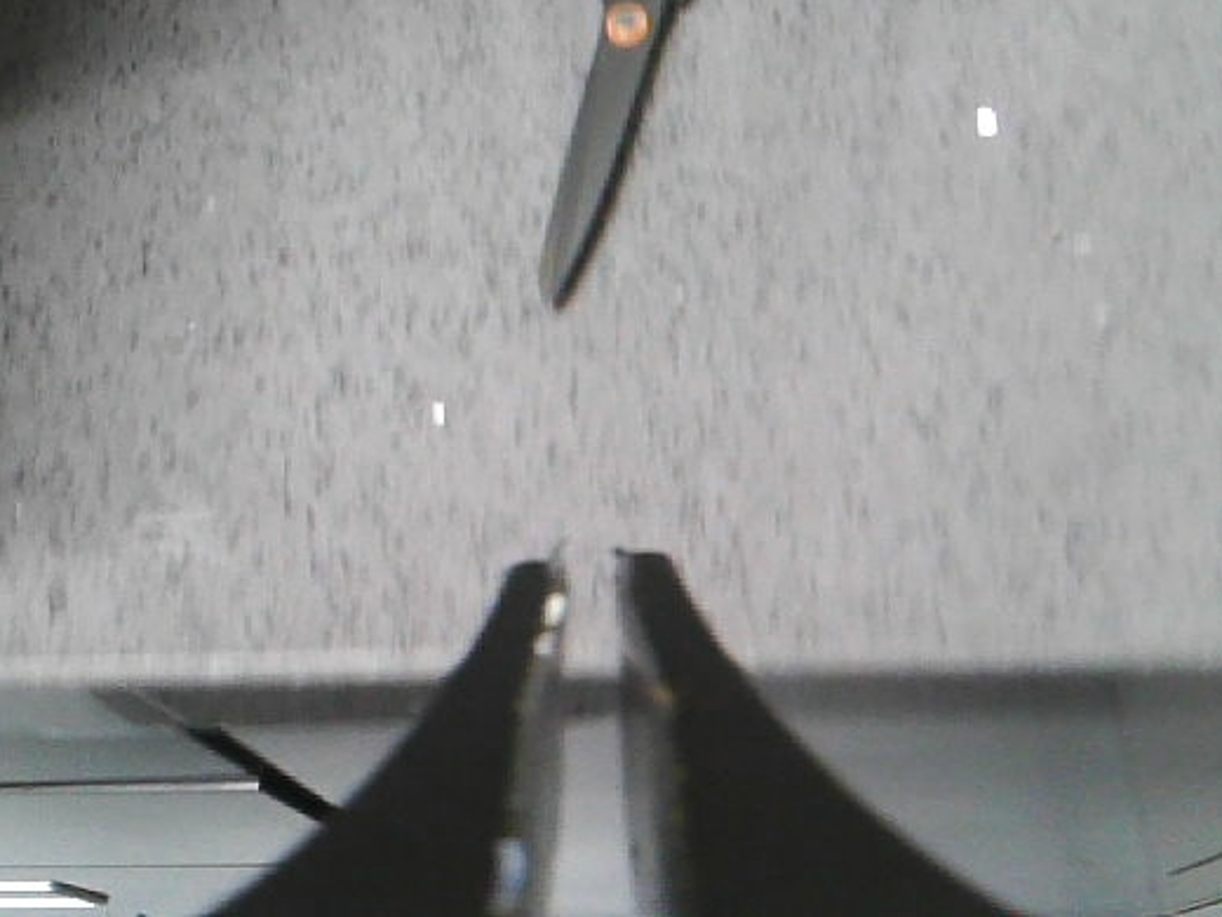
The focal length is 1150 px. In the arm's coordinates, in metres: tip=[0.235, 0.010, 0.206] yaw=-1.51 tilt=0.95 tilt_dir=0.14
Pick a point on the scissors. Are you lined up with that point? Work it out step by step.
Scissors: at (638, 3)
Going straight down, the gripper lands at: (662, 832)
Gap right in the picture: about 0.007 m (measured parallel to the ground, though from here the point appears left of the landing spot)
Gap up in the picture: about 0.194 m
Picture right, in the arm's axes = (cos(yaw), sin(yaw)) = (cos(-1.51), sin(-1.51)) = (0.061, -0.998)
Picture up, in the arm's axes = (-sin(yaw), cos(yaw)) = (0.998, 0.061)
Move = gap right * picture right + gap up * picture up = 0.007 * (0.061, -0.998) + 0.194 * (0.998, 0.061) = (0.194, 0.005) m
Goal = tip + move = (0.235, 0.010) + (0.194, 0.005) = (0.429, 0.015) m
Distance to move = sqrt(0.194^2 + 0.005^2) = 0.194 m
Lined up (within 0.02 m)? 0.194 >= 0.02, so no
